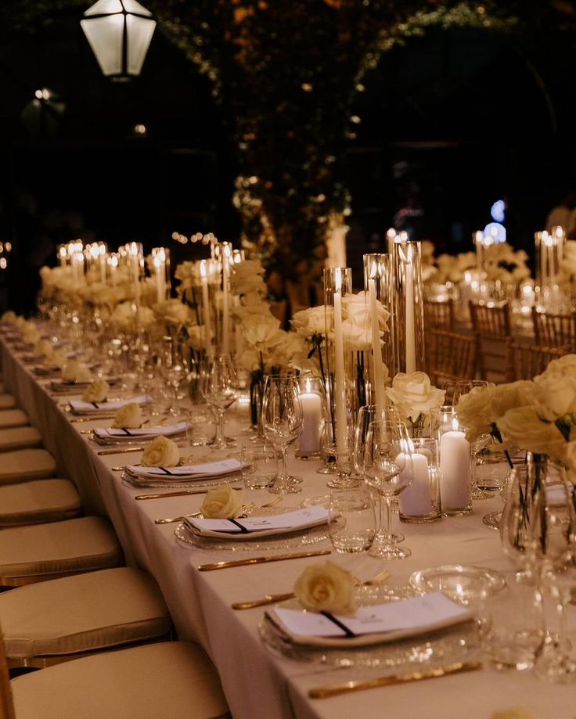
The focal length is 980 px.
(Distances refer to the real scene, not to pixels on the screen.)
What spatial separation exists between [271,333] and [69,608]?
0.94 metres

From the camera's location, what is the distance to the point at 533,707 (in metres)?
1.23

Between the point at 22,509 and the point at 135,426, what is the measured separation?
58 centimetres

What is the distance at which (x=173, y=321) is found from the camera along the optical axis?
3.77 m

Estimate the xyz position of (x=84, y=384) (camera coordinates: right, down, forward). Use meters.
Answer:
(-0.88, 0.11, 4.25)

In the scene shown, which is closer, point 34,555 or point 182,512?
point 182,512

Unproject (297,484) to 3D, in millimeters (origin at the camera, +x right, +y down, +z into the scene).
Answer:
(22, 305, 2387)

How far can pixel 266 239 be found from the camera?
400 inches

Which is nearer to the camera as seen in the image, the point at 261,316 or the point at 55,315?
the point at 261,316

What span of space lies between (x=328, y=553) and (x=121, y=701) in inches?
19.9

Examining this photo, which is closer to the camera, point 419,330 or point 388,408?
point 388,408

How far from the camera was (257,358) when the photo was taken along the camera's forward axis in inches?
113

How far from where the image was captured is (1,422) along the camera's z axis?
523 centimetres

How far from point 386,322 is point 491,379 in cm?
371

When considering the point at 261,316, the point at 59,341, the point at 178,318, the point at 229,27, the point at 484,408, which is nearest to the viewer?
the point at 484,408

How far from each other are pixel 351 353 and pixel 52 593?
984 mm

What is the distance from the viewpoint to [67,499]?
3.54m

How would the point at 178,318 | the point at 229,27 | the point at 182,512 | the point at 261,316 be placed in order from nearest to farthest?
the point at 182,512 < the point at 261,316 < the point at 178,318 < the point at 229,27

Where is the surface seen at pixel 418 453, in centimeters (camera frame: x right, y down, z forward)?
(27, 19, 202)

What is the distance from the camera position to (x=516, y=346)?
150 inches

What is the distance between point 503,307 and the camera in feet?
19.2

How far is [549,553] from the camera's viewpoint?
4.22 ft

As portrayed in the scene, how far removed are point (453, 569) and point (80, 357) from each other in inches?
149
